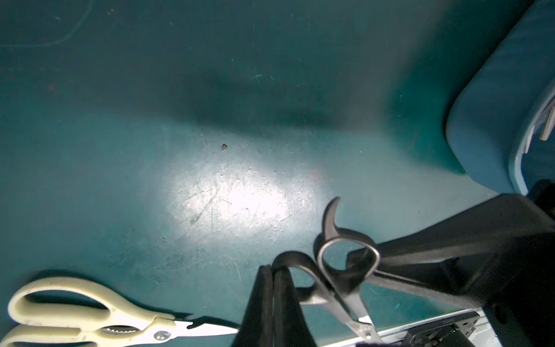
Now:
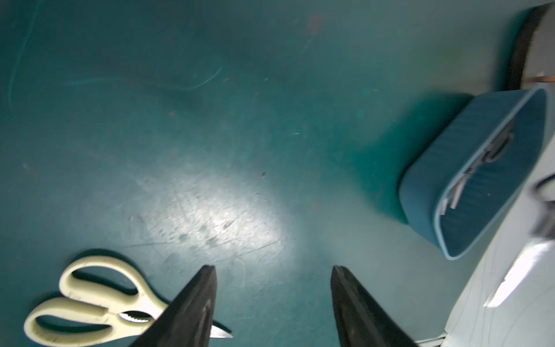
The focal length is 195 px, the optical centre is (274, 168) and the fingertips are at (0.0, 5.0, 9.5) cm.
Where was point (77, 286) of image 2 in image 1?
[32, 312]
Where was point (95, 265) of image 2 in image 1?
[41, 290]
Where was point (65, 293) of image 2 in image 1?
[21, 321]
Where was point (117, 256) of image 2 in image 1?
[72, 274]
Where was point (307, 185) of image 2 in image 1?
[296, 147]
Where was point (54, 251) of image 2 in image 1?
out of view
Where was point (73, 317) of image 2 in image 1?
[46, 340]
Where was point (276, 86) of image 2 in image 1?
out of view
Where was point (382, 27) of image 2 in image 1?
out of view
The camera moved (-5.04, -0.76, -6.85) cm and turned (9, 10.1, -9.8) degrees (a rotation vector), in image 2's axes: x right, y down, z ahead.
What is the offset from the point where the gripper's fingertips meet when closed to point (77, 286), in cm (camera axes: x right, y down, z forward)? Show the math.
In image 1: (32, 312)
Lens distortion: small
Without the rotation = (32, 312) rotated by (-9, -10.1, 9.8) degrees = (-179, 358)
Disparity in x = -179 - 77 = -256 px
Pixels from centre = -179 - 274 = -453 px
Depth = (focal length * move right - pixels from centre * move ahead) / disparity = (195 * (-5.04) - (-453) * (-6.85)) / (-256) = (-982.8 - 3103.05) / (-256) = -4085.85 / (-256) = 16.0 cm
Right of the camera ~ -16.3 cm
Down from the camera ~ 9.1 cm
From the fingertips = (right, down, depth) - fingertips = (-16.3, 9.1, 16.0) - (0.0, 5.0, 9.5) = (-16.3, 4.1, 6.5) cm
Between the fingers? no
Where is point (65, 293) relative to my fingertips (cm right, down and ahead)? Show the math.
In image 1: (21, 321)
Lens distortion: small
Without the rotation = (21, 321) rotated by (-9, -10.1, 9.8) degrees = (-210, 374)
Disparity in x = -210 - 65 = -275 px
Pixels from centre = -210 - 274 = -484 px
Depth = (focal length * move right - pixels from centre * move ahead) / disparity = (195 * (-5.04) - (-484) * (-6.85)) / (-275) = (-982.8 - 3315.4) / (-275) = -4298.2 / (-275) = 15.6 cm
Right of the camera ~ -16.8 cm
Down from the camera ~ 9.4 cm
From the fingertips = (right, down, depth) - fingertips = (-16.8, 9.4, 15.6) - (0.0, 5.0, 9.5) = (-16.8, 4.4, 6.1) cm
Between the fingers? no
